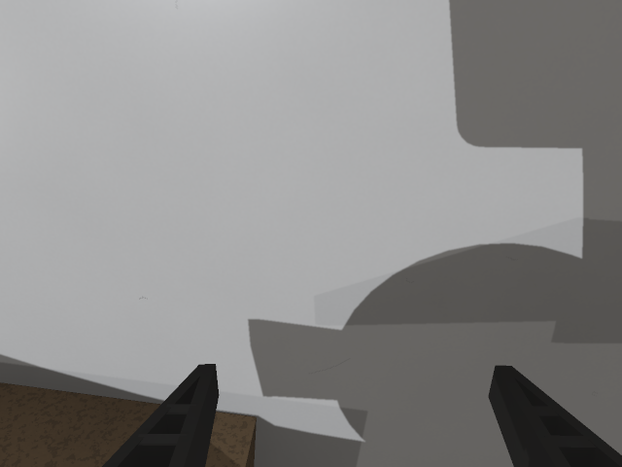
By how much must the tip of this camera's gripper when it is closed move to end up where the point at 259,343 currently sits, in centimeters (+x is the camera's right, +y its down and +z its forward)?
(-2.3, -0.3, 2.2)

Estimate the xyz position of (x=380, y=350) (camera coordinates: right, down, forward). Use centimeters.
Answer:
(1.8, 3.1, 12.8)

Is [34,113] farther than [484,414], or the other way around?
[484,414]

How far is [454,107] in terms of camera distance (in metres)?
0.096

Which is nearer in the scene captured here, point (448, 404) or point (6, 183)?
point (6, 183)

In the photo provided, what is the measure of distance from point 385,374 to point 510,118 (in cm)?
7.3

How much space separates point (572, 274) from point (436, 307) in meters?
0.031

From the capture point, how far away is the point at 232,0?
0.297 ft

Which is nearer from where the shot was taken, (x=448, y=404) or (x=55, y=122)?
(x=55, y=122)

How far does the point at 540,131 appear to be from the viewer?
0.319 ft

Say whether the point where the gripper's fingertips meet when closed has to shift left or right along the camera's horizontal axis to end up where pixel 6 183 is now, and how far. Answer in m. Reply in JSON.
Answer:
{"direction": "left", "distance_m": 0.080}

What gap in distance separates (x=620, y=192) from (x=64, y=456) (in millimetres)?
146

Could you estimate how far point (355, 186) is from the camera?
0.349 ft

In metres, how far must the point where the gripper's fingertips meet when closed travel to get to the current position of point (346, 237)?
0.032

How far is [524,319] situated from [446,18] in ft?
0.238

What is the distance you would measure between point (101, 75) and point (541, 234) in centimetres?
9.9

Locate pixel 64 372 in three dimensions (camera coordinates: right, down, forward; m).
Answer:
(-0.071, 0.040, 0.142)

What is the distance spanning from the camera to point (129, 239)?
0.387ft

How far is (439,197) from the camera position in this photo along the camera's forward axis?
106 mm

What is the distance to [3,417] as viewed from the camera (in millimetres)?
135

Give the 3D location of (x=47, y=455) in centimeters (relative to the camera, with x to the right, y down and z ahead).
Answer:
(-6.8, 5.7, 12.6)

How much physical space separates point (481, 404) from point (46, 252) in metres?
0.121

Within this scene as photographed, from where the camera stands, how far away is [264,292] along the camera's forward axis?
0.122 m

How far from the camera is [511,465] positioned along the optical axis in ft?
0.474
